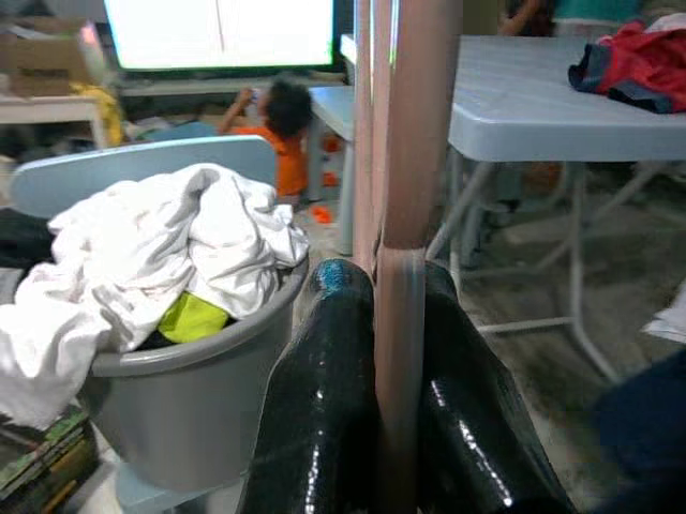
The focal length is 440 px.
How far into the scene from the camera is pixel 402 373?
58 mm

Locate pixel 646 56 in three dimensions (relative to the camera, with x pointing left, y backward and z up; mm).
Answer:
(-406, -586, 269)

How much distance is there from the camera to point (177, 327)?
0.43 metres

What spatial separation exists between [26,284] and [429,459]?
1.496 feet

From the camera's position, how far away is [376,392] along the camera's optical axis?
60 mm

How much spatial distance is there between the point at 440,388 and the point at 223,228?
17.57 inches

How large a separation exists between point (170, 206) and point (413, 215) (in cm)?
47.3

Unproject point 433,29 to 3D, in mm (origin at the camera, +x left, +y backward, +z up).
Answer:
(-11, -52, 27)

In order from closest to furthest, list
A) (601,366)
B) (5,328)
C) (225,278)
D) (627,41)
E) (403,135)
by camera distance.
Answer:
(403,135) → (5,328) → (225,278) → (627,41) → (601,366)

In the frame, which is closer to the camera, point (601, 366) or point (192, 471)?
point (192, 471)

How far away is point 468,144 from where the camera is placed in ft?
1.62

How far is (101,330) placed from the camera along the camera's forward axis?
0.37 m

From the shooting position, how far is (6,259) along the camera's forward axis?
481 mm

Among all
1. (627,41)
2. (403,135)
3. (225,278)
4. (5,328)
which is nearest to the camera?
(403,135)

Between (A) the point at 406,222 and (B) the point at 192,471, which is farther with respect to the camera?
(B) the point at 192,471

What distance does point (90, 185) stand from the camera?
63.4 cm

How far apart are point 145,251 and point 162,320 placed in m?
0.08

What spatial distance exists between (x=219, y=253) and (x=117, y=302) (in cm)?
10.9

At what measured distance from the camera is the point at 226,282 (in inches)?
18.08

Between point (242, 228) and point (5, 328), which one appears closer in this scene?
point (5, 328)

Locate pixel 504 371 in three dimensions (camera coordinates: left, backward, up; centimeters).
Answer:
(-2.3, -6.5, -1.7)

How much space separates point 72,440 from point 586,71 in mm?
1089

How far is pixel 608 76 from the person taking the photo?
1.913 feet
